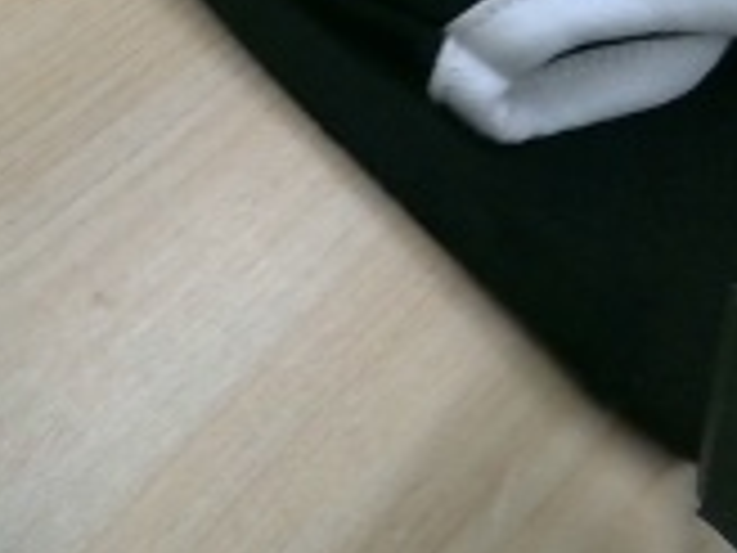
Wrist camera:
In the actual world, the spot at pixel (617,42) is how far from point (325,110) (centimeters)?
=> 3.9 cm
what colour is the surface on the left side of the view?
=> It's a light beige, wood-like colour.
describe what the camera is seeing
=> A blurry close-up of a light wood-grain surface with a black, fabric-like item across the right side and a folded white piece with an opening on top of it.
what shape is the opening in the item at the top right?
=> a narrow, flattened oval
